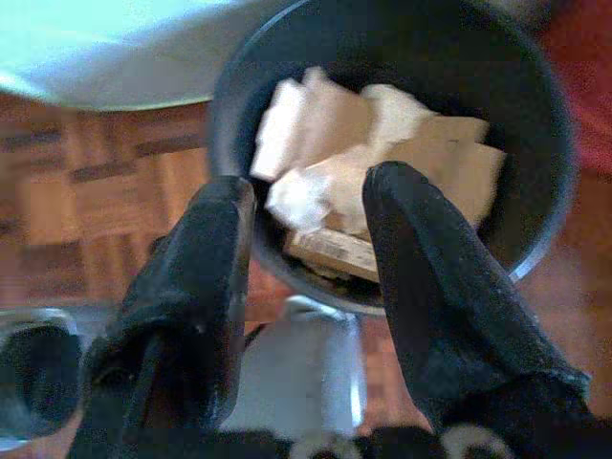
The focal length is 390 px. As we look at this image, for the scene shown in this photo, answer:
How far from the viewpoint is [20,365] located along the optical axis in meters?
0.27

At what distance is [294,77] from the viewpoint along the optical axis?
1.449ft

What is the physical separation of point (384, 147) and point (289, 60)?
0.15 meters

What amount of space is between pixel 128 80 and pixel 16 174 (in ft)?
1.36

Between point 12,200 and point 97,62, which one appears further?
point 12,200

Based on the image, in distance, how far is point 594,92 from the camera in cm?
36.9

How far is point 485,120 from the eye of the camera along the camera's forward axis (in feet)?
1.33

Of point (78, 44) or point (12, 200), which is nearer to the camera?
point (78, 44)

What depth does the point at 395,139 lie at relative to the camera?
464mm

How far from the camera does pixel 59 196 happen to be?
0.72 meters

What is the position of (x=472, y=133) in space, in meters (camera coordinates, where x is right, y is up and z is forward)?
(0.171, 0.097, 0.406)

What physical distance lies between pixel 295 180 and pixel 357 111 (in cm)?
11.6

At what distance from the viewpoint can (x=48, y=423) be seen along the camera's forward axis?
0.889 ft

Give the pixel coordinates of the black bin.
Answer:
[535,143]

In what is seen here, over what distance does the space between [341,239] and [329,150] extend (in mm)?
115

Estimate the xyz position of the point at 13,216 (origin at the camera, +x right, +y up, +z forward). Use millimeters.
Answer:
(-566, 19, 746)

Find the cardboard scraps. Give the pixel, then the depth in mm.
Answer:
[413, 153], 450 mm

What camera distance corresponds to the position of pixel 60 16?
34.6 cm

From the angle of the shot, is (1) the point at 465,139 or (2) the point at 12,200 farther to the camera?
(2) the point at 12,200
